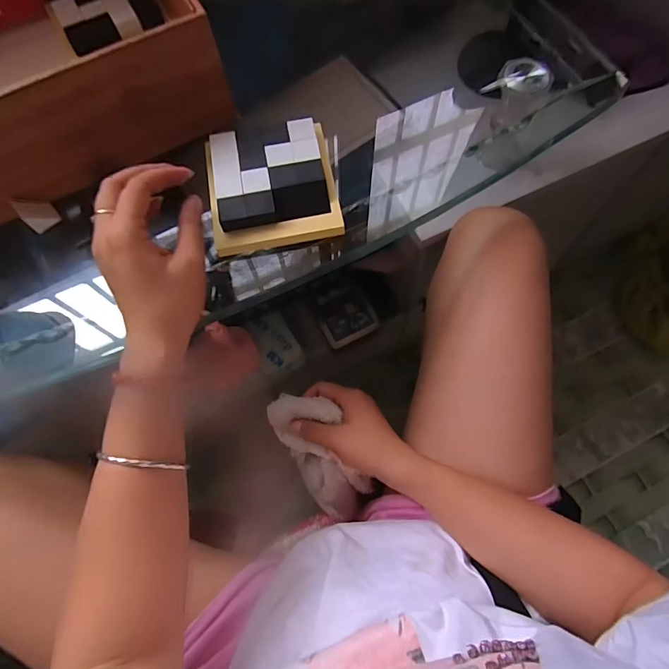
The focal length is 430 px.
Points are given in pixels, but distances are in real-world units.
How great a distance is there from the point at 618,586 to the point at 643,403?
2.521ft

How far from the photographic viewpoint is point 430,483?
38.9 cm

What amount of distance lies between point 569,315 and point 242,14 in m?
0.880

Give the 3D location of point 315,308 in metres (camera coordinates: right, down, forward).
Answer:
(-0.032, -0.044, 0.735)

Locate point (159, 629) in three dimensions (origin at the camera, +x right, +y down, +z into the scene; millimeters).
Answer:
(-118, 198, 287)

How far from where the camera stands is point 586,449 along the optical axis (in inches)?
35.73

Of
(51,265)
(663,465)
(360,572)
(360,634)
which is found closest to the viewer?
(360,634)

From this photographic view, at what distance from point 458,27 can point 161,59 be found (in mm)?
425

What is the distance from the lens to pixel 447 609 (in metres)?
0.309

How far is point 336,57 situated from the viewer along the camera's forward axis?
0.551m

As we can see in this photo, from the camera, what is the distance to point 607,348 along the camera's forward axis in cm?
97.6

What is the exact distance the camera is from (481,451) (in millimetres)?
405

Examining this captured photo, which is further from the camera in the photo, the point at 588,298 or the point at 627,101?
the point at 588,298

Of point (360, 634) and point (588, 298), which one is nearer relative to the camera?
point (360, 634)

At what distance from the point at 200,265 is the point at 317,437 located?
20.4cm

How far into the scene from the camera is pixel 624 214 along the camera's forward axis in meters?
1.088

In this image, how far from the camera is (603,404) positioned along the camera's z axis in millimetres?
946

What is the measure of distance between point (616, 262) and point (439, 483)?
990 mm

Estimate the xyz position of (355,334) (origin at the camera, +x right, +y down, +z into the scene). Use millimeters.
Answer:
(34, -1, 702)

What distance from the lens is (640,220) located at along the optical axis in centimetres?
110.0

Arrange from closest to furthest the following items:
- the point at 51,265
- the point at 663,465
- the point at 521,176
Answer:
the point at 51,265 → the point at 521,176 → the point at 663,465

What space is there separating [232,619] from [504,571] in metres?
0.248

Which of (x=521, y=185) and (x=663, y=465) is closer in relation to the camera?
(x=521, y=185)
